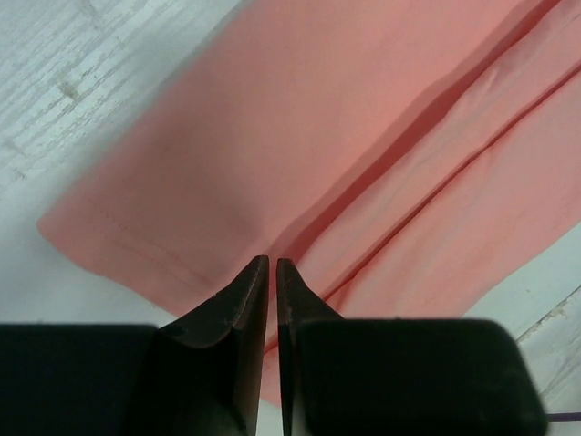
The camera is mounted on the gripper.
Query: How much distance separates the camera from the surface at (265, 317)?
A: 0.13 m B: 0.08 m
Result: A
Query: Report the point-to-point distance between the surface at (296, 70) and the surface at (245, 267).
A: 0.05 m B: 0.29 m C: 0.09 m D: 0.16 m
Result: C
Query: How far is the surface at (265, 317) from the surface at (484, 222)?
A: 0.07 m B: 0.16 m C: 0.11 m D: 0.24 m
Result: B
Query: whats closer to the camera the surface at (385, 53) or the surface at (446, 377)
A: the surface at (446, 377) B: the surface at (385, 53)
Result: A
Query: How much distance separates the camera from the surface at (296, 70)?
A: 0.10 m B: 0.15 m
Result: B
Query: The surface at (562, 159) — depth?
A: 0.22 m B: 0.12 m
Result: A
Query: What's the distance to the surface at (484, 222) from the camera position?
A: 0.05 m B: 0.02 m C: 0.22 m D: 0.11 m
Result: C
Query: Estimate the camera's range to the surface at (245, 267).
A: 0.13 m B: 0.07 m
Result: A
